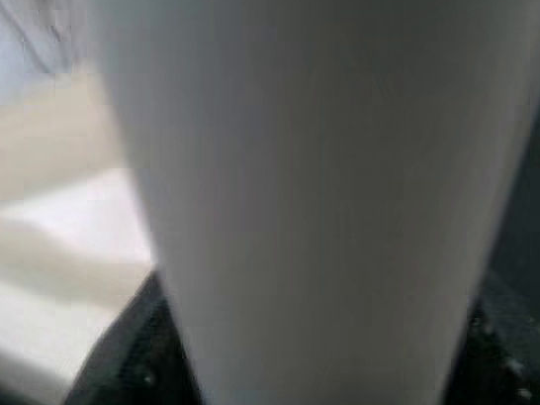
Question: What's the z-distance of pixel 202,136 from the camera?
Answer: about 47 mm

Question: Is pixel 354,81 less than 17 mm from the camera?
Answer: nope

Question: Estimate depth: the leg at 306,175.
Answer: about 46 mm

